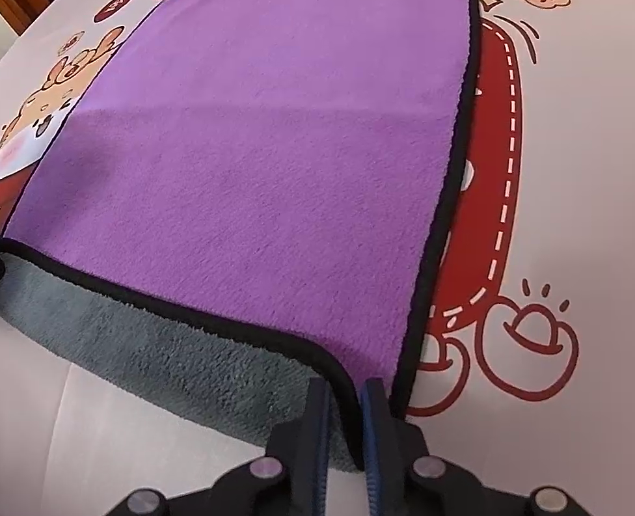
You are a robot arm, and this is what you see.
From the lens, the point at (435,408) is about 5.2 inches away.
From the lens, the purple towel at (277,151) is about 7.5 inches away.
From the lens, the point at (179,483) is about 5.6 inches away.
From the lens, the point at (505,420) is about 4.9 inches away.
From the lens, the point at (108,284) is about 7.1 inches away.
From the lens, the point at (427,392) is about 5.4 inches away.
